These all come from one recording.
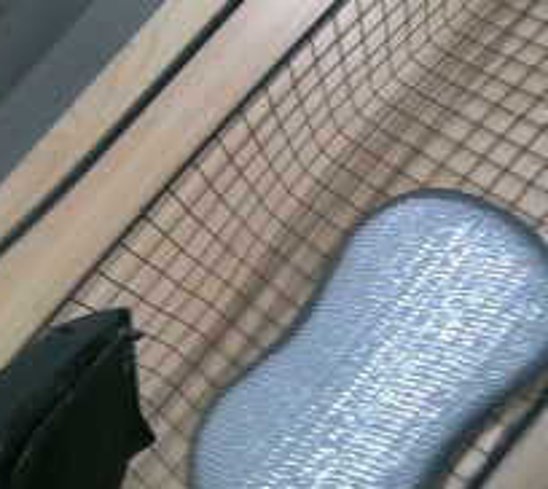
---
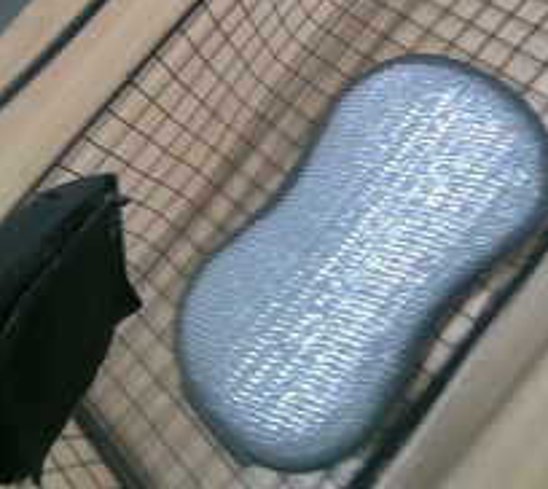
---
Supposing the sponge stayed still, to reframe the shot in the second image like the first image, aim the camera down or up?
up
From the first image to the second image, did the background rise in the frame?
yes
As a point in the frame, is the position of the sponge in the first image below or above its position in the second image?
below
